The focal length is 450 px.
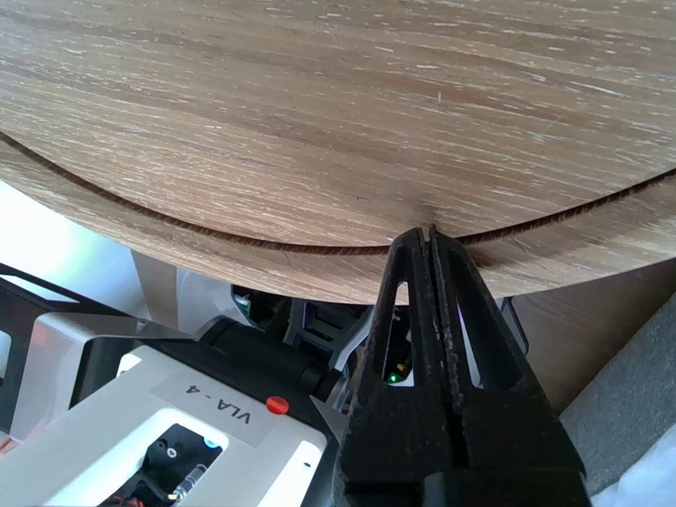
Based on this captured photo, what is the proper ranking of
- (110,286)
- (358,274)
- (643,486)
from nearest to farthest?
(358,274) < (643,486) < (110,286)

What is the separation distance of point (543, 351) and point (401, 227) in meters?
0.874

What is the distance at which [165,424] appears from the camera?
1.233 feet

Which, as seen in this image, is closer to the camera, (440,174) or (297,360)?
(440,174)

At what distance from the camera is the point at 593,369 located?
85.5cm

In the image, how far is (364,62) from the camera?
109mm

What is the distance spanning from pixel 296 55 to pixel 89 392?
1.408 feet

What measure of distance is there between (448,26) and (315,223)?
0.072 m

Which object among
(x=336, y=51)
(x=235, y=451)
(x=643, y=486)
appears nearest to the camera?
(x=336, y=51)

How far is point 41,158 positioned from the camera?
0.576 ft

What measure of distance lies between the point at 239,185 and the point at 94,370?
1.202 ft

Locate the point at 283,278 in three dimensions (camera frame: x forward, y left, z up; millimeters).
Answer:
(164, 19, -9)

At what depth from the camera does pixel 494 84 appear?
99mm

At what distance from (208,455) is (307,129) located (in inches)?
16.12

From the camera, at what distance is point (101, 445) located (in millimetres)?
320

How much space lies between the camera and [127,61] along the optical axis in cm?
13.4

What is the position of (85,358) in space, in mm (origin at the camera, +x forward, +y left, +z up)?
(428, 226, -94)

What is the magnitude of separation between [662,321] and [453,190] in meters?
0.633

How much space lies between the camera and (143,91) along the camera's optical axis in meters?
0.139

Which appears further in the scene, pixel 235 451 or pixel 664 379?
pixel 664 379

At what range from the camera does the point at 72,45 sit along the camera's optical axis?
137 millimetres

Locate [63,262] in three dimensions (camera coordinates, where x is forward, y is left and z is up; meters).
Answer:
(1.163, 0.665, -0.021)

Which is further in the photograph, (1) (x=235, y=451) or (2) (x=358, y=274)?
(1) (x=235, y=451)
